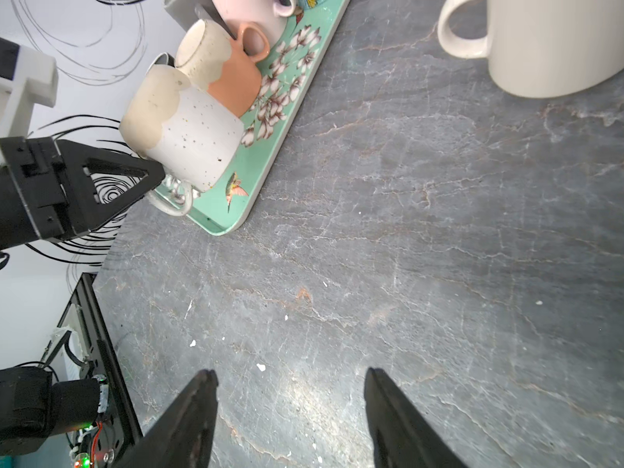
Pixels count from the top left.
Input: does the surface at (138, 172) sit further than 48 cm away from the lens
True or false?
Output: False
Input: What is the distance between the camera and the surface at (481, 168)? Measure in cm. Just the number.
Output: 21.1
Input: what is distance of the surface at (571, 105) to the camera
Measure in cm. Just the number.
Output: 19.4
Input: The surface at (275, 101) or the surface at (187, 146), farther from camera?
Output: surface at (275, 101)
